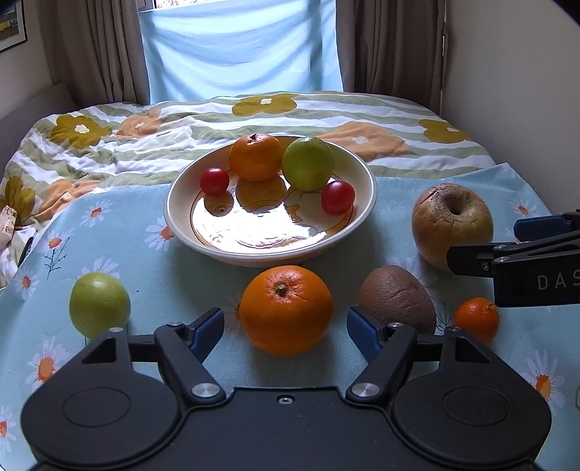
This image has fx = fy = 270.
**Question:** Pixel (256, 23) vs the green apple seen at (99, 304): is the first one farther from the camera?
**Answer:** Yep.

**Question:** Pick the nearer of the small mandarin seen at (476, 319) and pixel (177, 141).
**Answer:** Going with the small mandarin seen at (476, 319).

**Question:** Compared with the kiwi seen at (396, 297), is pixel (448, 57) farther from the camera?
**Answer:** Yep.

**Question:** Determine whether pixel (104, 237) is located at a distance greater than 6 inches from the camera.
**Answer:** Yep.

